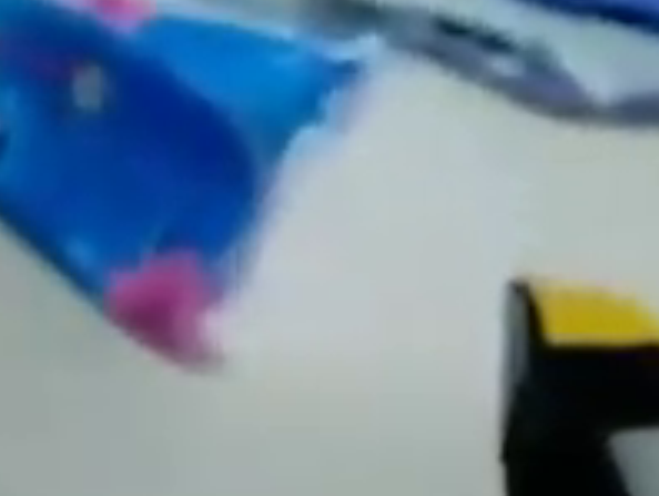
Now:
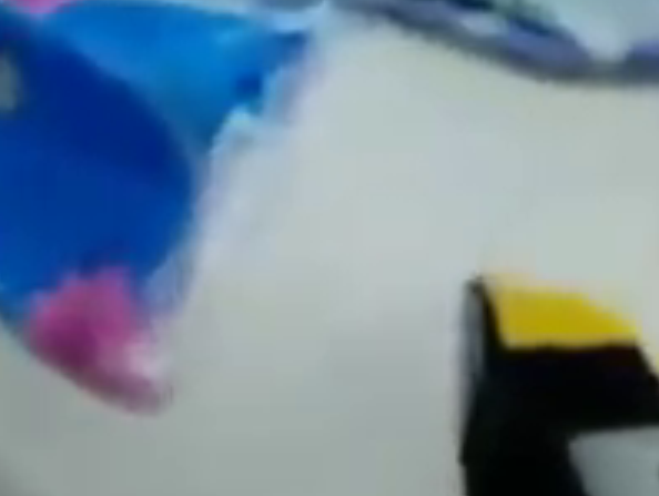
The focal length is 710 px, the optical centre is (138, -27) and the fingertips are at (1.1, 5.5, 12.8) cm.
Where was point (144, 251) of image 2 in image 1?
[210, 240]
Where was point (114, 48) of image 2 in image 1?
[197, 67]
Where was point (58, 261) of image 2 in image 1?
[136, 245]
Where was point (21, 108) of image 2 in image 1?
[107, 111]
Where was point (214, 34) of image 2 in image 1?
[273, 57]
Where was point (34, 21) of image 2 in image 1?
[122, 36]
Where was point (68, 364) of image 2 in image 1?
[145, 335]
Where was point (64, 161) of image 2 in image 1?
[142, 159]
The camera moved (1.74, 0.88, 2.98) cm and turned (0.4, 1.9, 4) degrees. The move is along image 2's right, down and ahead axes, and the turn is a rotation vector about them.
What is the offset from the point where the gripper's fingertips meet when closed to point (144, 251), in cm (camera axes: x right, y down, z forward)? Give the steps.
Match in image 1: (210, 240)
Lens distortion: too large to triangulate
Estimated depth ≈ 14.2 cm
Right of the camera ≈ 0.1 cm
Down from the camera ≈ 5.9 cm
Offset = (right, down, depth) − fingertips = (0.1, 5.9, 14.2) − (1.1, 5.5, 12.8) = (-1.0, 0.4, 1.4) cm
Between the fingers? maybe
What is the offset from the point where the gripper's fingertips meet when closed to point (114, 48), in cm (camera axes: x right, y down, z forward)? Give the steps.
Match in image 1: (197, 67)
Lens distortion: small
Corrected for the turn = (197, 67) rotated by (-0.4, -1.9, -4) degrees = (180, 68)
Parallax in x = 180 − 114 = 66 px
Pixels from centre = 180 − 138 = 42 px
Depth = (focal length × move right − pixels from centre × move ahead) / parallax = (710 × 1.74 − 42 × 2.98) / 66 = (1235.4 − 125.16) / 66 = 1110.24 / 66 = 16.8 cm
Right of the camera = (x − centre x) × depth / focal length = (114 − 138) × 16.8 / 710 = -0.6 cm
Down from the camera = (y − centre y) × depth / focal length = (48 − (-27)) × 16.8 / 710 = 1.8 cm
Offset = (right, down, depth) − fingertips = (-0.6, 1.8, 16.8) − (1.1, 5.5, 12.8) = (-1.7, -3.7, 4.0) cm
Between the fingers? no
